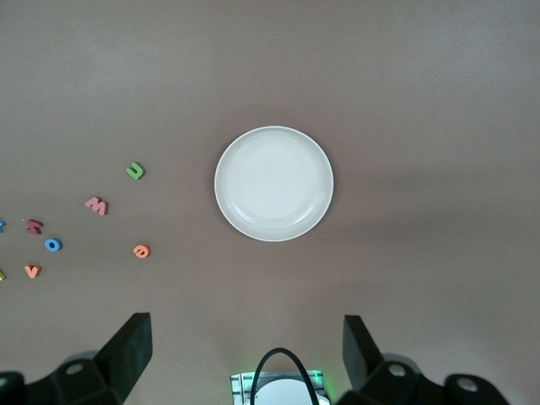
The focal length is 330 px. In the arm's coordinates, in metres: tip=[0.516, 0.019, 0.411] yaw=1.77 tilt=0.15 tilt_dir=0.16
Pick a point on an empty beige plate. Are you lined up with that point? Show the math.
Empty beige plate: pixel (274, 182)
Going straight down, the gripper lands at: (264, 175)
Offset right in the picture ≈ 0.018 m
Offset up in the picture ≈ -0.013 m
Picture right, in the arm's axes = (cos(yaw), sin(yaw)) = (cos(1.77), sin(1.77)) = (-0.198, 0.980)
Picture up, in the arm's axes = (-sin(yaw), cos(yaw)) = (-0.980, -0.198)
Move = offset right × picture right + offset up × picture up = 0.018 × (-0.198, 0.980) + (-0.013) × (-0.980, -0.198) = (0.009, 0.020) m
New position = tip + move = (0.516, 0.019) + (0.009, 0.020) = (0.525, 0.039) m
Distance to move = √(0.009² + 0.020²) = 0.022 m
Lined up (within 0.02 m)? 0.022 ≥ 0.02, so no
